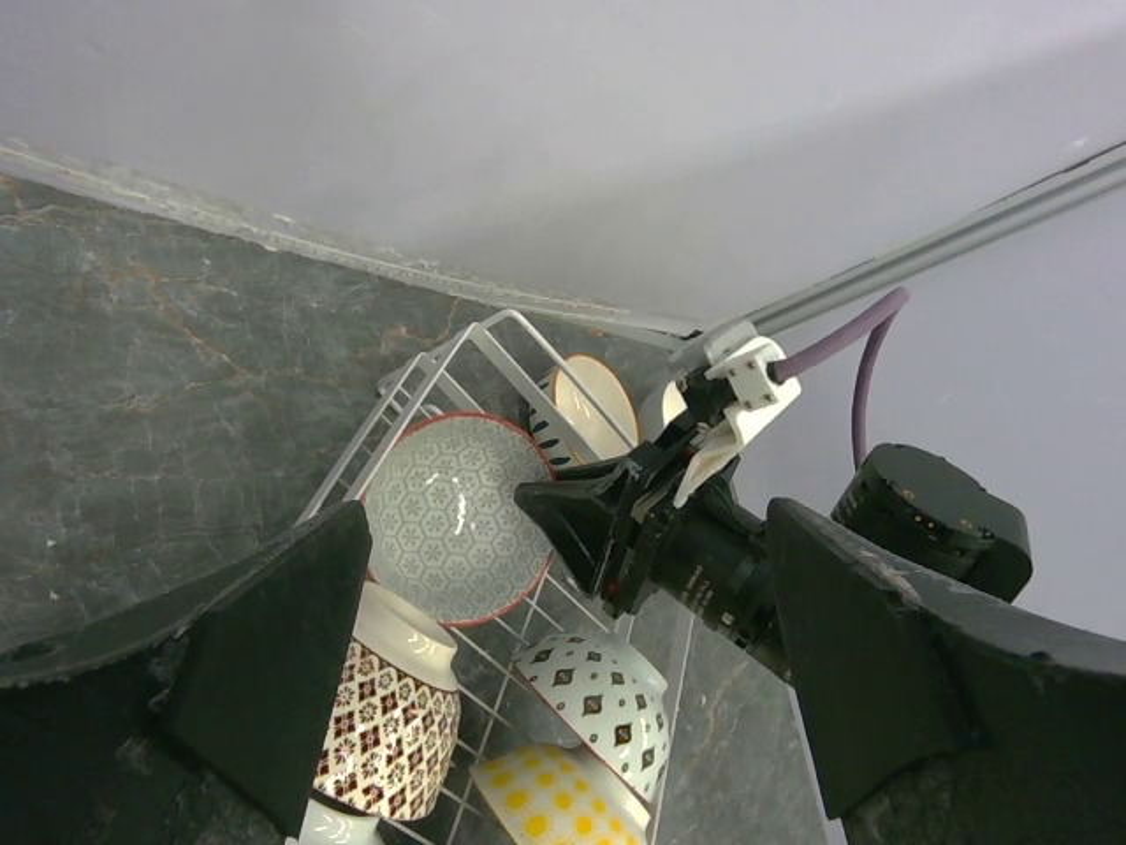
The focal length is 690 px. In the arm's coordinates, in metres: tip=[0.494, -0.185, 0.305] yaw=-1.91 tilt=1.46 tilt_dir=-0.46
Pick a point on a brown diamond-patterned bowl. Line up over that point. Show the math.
Brown diamond-patterned bowl: at (396, 712)
Where the gripper would land: (118, 680)
Gap right in the picture ≈ 0.064 m
Gap up in the picture ≈ -0.021 m
Picture right, in the arm's axes = (cos(yaw), sin(yaw)) = (cos(-1.91), sin(-1.91)) = (-0.333, -0.943)
Picture up, in the arm's axes = (-sin(yaw), cos(yaw)) = (0.943, -0.333)
Move = gap right * picture right + gap up * picture up = 0.064 * (-0.333, -0.943) + (-0.021) * (0.943, -0.333) = (-0.041, -0.053) m
Target = tip + move = (0.494, -0.185) + (-0.041, -0.053) = (0.453, -0.238) m
Length of the move = sqrt((-0.041)^2 + (-0.053)^2) = 0.067 m
Lined up before the move (within 0.02 m)? 0.067 >= 0.02, so no
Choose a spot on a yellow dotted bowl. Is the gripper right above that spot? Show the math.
Yellow dotted bowl: at (553, 796)
Where the gripper would land: (118, 680)
Gap right in the picture ≈ 0.175 m
Gap up in the picture ≈ -0.048 m
Picture right, in the arm's axes = (cos(yaw), sin(yaw)) = (cos(-1.91), sin(-1.91)) = (-0.333, -0.943)
Picture up, in the arm's axes = (-sin(yaw), cos(yaw)) = (0.943, -0.333)
Move = gap right * picture right + gap up * picture up = 0.175 * (-0.333, -0.943) + (-0.048) * (0.943, -0.333) = (-0.104, -0.149) m
Target = tip + move = (0.494, -0.185) + (-0.104, -0.149) = (0.390, -0.334) m
Length of the move = sqrt((-0.104)^2 + (-0.149)^2) = 0.182 m
Lined up (within 0.02 m)? 0.182 >= 0.02, so no
